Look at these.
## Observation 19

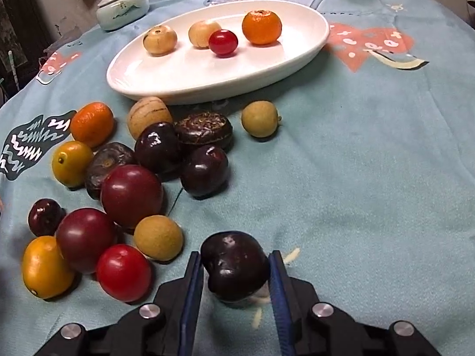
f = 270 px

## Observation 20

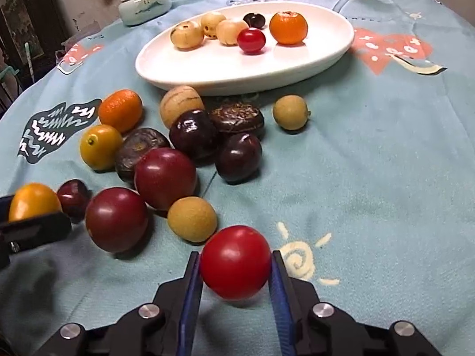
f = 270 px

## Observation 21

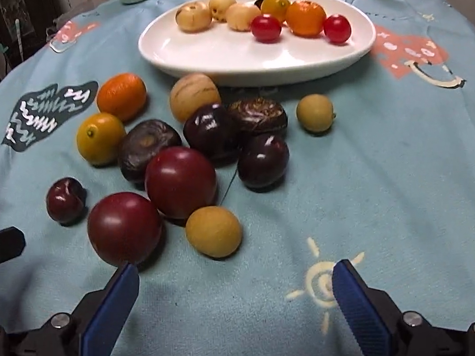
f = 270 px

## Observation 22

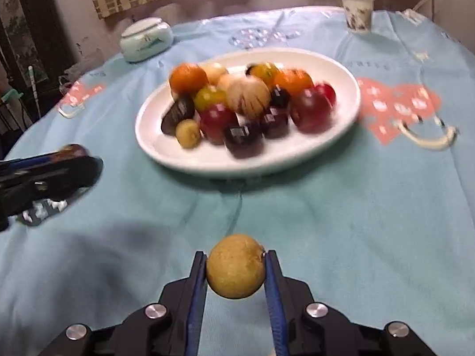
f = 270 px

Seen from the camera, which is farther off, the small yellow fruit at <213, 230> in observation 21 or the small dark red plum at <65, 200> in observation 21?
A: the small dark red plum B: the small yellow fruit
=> A
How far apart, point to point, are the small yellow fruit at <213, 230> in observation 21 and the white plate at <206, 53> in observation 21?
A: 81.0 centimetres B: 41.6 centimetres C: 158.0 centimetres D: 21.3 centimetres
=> D
